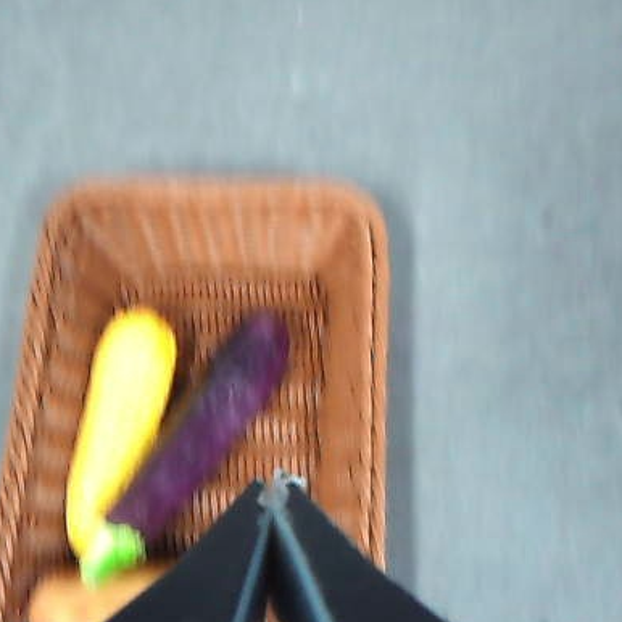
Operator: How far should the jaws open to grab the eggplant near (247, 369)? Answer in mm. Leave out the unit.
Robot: 35
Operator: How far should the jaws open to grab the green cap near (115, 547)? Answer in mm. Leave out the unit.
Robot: 23
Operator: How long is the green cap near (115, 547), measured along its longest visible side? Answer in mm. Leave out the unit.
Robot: 33
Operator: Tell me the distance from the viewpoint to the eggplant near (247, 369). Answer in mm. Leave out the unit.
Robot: 390
